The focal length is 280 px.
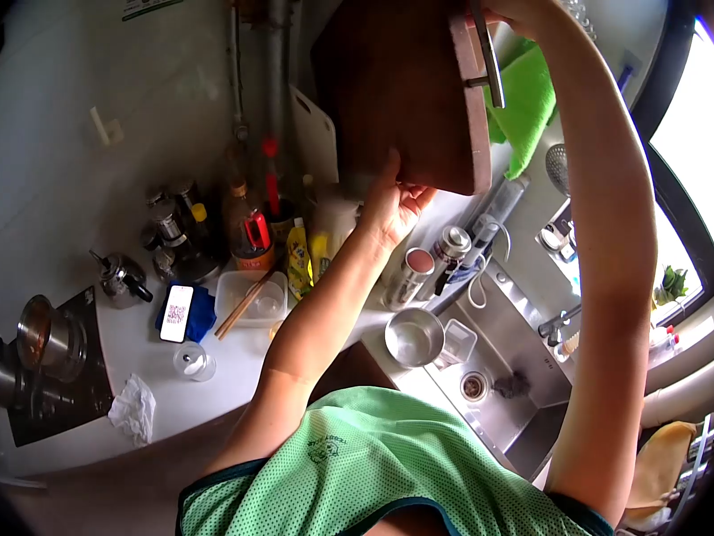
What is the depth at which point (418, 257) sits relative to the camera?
1.830 ft

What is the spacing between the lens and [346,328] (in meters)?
0.328

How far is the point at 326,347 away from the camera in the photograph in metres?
0.316

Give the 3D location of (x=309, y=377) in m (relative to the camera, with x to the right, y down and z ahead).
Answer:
(-0.056, 0.132, 0.311)

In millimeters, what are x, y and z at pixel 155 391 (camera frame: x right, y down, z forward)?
(-480, 305, 479)

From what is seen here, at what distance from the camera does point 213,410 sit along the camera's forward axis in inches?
19.61

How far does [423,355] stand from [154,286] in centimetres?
73.9

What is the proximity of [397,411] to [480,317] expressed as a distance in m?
0.720

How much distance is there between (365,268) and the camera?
31.2cm

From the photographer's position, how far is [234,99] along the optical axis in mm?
532

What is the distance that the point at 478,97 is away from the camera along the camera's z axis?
0.188 meters

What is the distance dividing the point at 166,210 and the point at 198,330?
30.4cm

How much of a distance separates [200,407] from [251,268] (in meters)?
0.356

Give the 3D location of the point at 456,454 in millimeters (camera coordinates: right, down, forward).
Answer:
(103, 193, 222)

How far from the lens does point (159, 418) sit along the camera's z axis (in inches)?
17.57

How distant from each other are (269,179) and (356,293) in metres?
0.390

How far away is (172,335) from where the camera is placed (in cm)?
53.3

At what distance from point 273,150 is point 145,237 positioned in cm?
38.5
